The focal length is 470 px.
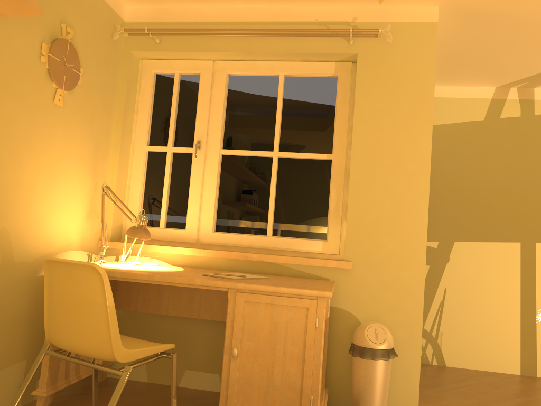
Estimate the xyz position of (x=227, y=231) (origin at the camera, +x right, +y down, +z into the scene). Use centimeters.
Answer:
(-28, 19, 304)

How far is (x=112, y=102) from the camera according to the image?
3025mm

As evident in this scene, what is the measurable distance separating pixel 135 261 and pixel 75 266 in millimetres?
1000

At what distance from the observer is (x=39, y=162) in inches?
93.1

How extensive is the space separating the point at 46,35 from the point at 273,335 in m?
1.85

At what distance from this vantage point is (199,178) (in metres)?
3.08

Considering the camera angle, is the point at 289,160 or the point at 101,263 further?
the point at 289,160

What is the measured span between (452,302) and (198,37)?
9.55ft

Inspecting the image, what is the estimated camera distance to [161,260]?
2.94 metres

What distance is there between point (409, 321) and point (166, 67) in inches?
88.8

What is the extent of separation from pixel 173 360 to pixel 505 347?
3032 millimetres

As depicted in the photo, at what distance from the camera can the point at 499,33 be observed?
3.08 meters

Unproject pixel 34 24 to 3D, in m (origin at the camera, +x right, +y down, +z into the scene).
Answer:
(-1.14, -0.86, 2.26)

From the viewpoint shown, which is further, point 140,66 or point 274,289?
point 140,66

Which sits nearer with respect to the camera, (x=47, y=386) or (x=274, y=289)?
(x=274, y=289)

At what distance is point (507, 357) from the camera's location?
3842 millimetres

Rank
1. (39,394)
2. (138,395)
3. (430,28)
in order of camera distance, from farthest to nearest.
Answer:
1. (430,28)
2. (138,395)
3. (39,394)

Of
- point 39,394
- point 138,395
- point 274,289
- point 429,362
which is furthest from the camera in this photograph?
point 429,362

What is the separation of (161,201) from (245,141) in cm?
69

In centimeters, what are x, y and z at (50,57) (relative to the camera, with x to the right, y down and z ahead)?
(-111, -73, 236)

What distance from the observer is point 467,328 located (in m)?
3.91

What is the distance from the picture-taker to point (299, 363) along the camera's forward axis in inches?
81.7

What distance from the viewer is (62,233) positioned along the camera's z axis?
259cm
